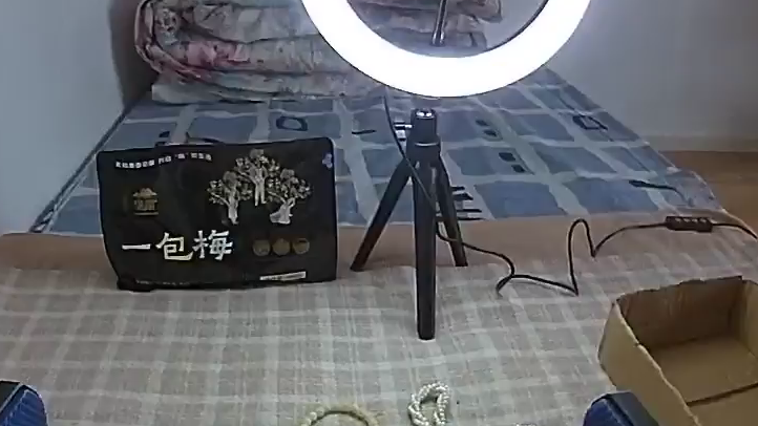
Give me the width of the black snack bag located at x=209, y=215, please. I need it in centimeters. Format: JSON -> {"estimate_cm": 14.2}
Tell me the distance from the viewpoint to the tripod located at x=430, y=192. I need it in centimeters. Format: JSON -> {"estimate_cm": 57.8}
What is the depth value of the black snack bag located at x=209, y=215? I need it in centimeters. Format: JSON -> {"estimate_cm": 62.6}
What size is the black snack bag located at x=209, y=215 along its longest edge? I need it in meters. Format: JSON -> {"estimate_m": 0.234}
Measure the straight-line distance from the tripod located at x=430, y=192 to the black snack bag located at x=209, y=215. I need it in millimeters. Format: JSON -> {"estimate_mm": 213}
